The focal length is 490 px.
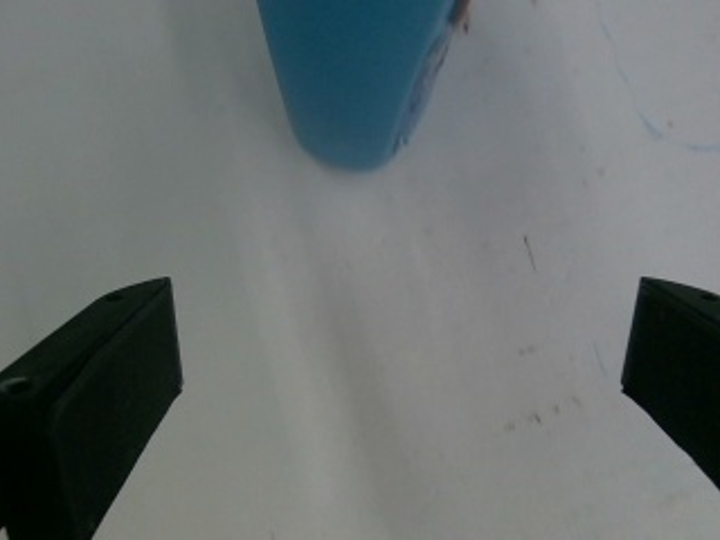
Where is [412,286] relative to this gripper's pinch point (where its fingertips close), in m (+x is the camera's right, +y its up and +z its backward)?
(0.013, 0.000, -0.086)

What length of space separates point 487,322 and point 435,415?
0.140 ft

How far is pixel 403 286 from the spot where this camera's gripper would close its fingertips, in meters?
0.087

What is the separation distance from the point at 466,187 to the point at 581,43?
0.078m

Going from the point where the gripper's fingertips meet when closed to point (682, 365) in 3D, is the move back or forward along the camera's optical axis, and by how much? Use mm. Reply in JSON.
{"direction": "back", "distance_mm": 30}

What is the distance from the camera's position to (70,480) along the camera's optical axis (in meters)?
0.062

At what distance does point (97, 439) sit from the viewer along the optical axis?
0.222ft

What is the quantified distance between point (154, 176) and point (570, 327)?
18.0 cm

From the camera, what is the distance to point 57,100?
196 millimetres

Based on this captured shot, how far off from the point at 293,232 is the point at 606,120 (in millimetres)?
138

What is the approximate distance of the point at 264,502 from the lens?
0.641ft

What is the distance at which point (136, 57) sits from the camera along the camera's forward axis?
0.197 metres

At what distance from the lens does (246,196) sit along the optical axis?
7.77 inches

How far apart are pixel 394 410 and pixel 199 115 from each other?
14.3cm

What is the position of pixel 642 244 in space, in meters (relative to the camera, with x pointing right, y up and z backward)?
(0.117, 0.011, -0.202)

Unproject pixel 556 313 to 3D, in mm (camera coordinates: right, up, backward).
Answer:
(80, -18, -200)

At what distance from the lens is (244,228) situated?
19.7 cm

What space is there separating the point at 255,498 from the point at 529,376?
0.397 feet

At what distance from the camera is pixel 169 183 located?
19.7cm

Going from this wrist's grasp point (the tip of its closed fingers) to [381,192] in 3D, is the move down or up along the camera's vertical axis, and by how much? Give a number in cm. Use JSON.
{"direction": "up", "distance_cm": 3.8}

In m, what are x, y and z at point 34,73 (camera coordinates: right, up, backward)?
(-0.132, 0.080, -0.196)

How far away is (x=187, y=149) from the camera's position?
197 mm
